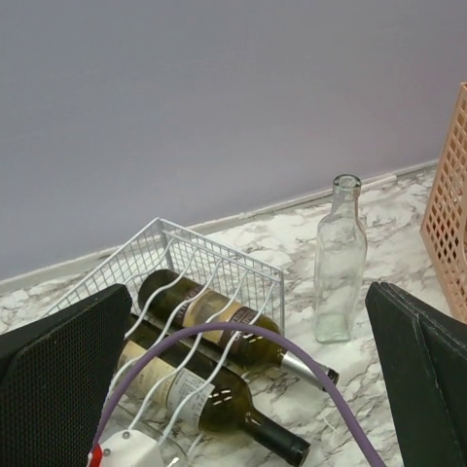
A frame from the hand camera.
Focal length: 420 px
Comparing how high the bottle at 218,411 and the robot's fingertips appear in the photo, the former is lower.
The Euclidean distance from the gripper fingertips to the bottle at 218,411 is 361 mm.
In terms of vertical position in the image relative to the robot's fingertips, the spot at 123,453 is further down.
